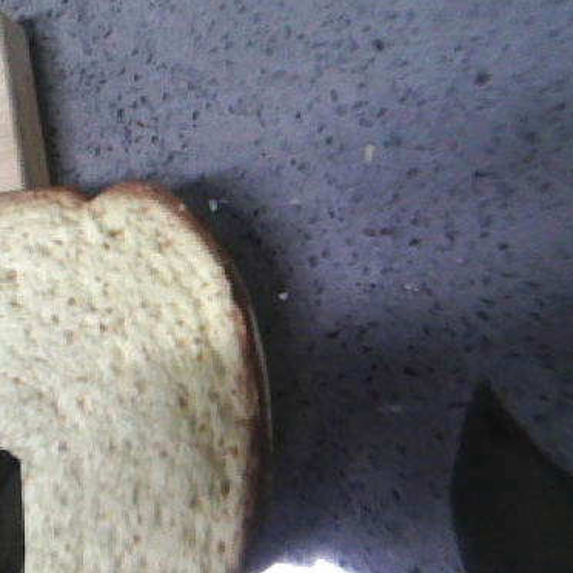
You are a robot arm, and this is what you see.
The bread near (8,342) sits 0.09 m from the gripper's fingertips.
